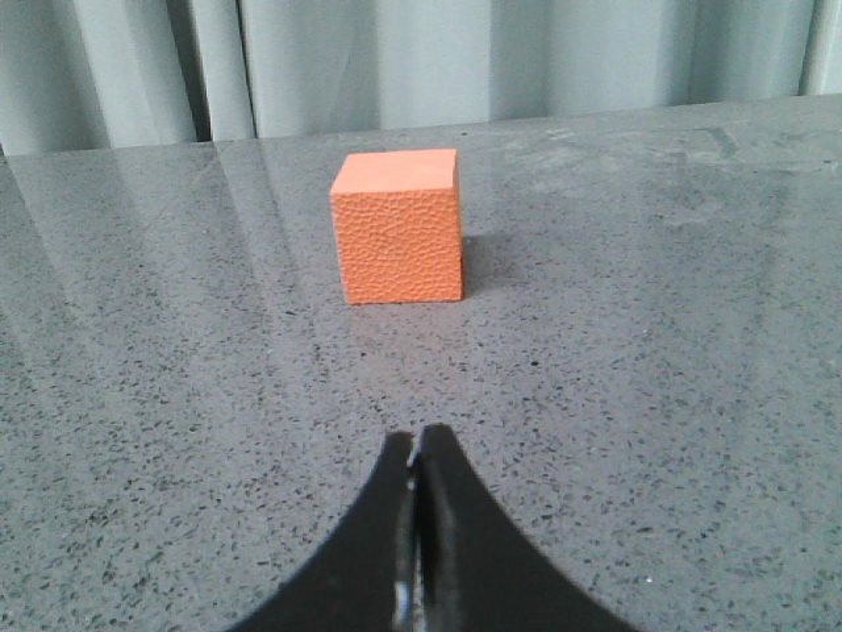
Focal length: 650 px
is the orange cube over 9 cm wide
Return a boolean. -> False
